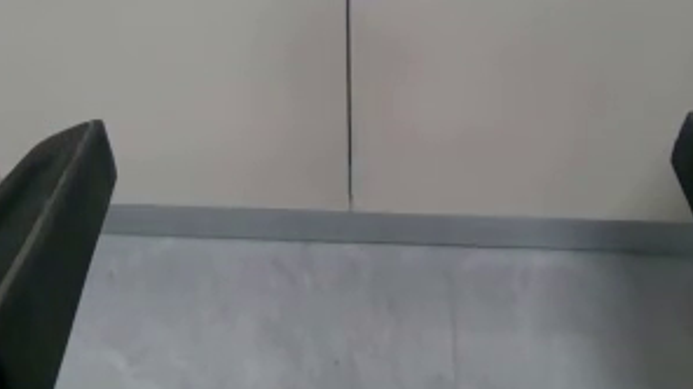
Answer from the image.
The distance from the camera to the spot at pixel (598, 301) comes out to 92.9cm.
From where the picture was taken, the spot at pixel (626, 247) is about 98.1cm away.
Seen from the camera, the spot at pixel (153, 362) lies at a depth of 88.2cm.
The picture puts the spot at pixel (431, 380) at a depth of 85.7cm.
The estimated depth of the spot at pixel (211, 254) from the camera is 100.4cm.
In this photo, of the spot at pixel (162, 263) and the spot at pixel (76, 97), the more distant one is the spot at pixel (162, 263).
